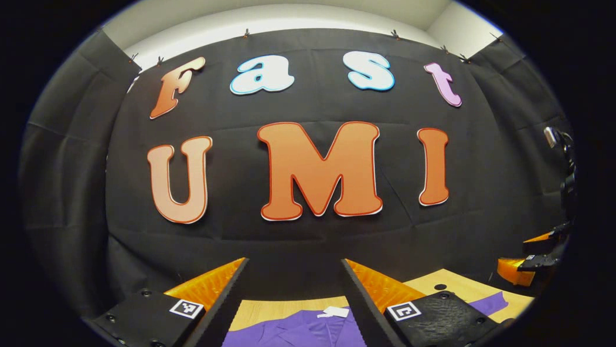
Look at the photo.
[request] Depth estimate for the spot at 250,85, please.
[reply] 61.3 cm
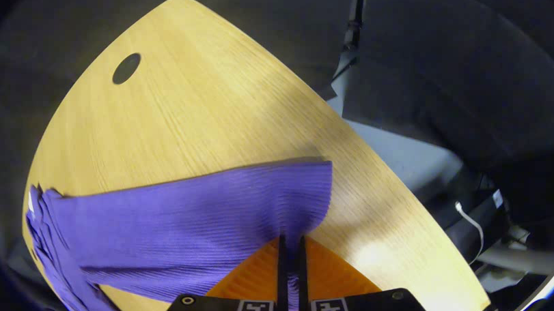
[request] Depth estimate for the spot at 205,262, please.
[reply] 14.5 cm
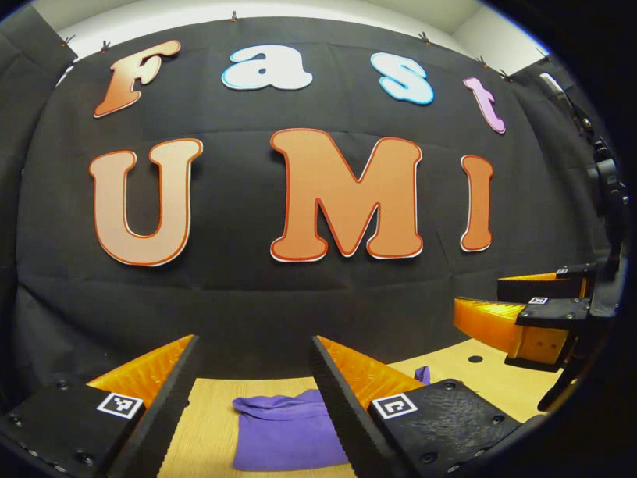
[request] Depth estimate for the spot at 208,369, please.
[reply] 57.5 cm
